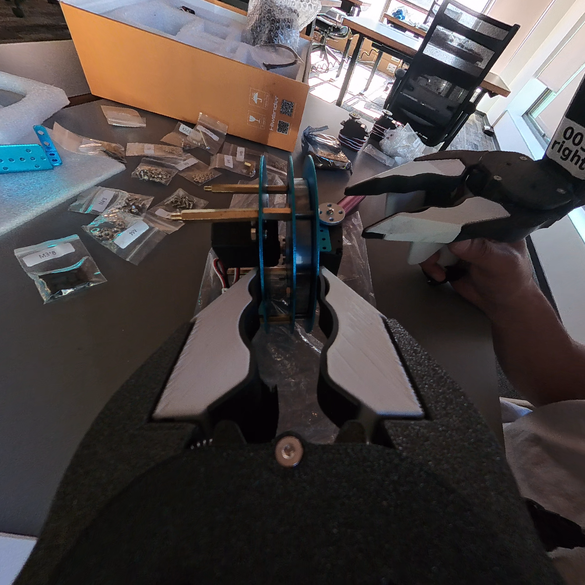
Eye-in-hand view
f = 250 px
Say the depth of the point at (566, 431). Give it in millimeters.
It's 194 millimeters away.
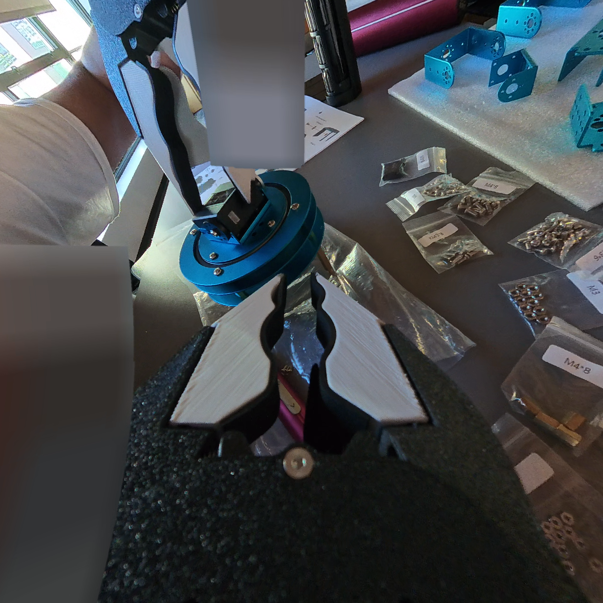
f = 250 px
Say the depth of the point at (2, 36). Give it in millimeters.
It's 2113 millimeters away.
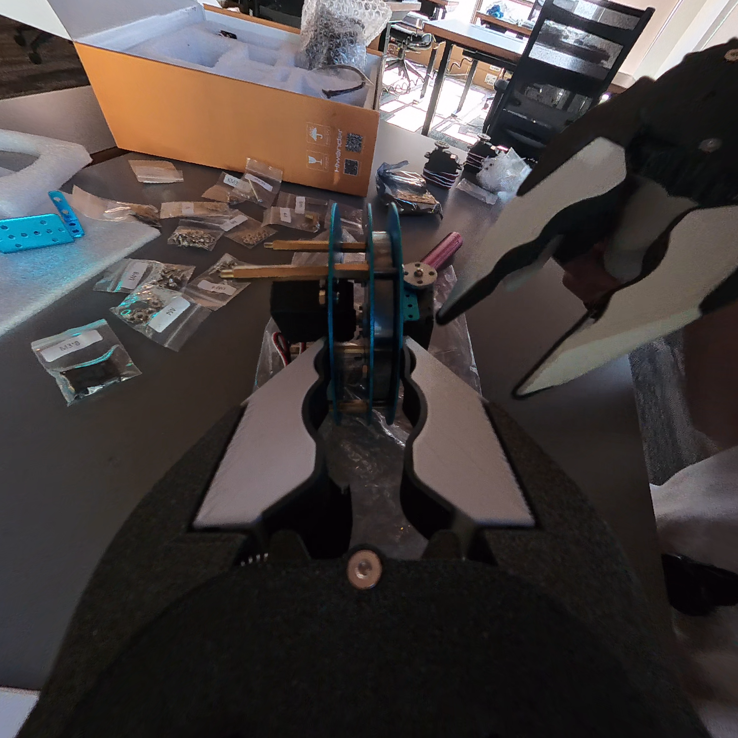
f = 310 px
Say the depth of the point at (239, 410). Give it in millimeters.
It's 91 millimeters away.
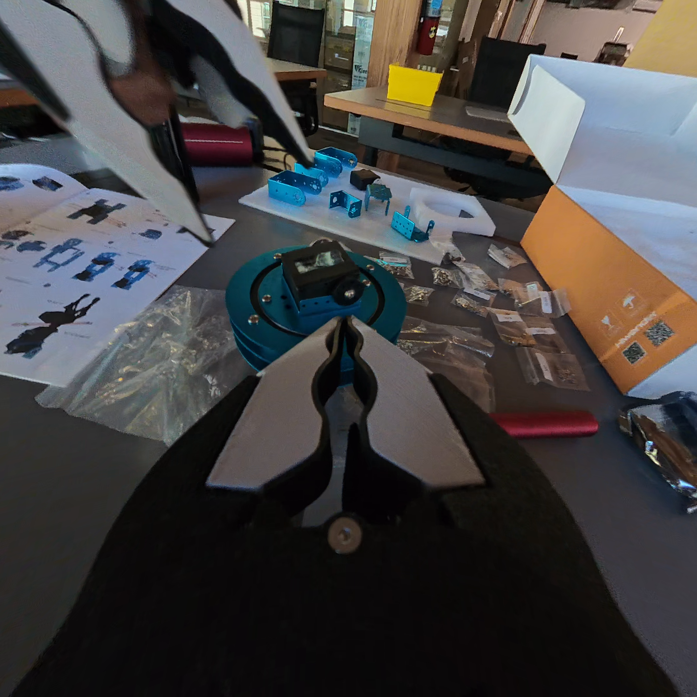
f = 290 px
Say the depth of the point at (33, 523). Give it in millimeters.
It's 157 millimeters away.
